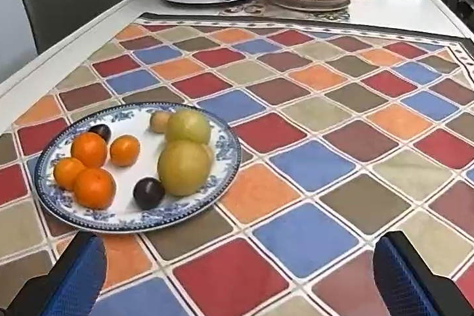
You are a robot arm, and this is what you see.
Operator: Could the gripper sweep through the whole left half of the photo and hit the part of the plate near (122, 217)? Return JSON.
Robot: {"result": "yes"}
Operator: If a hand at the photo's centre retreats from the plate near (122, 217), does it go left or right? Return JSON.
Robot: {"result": "right"}
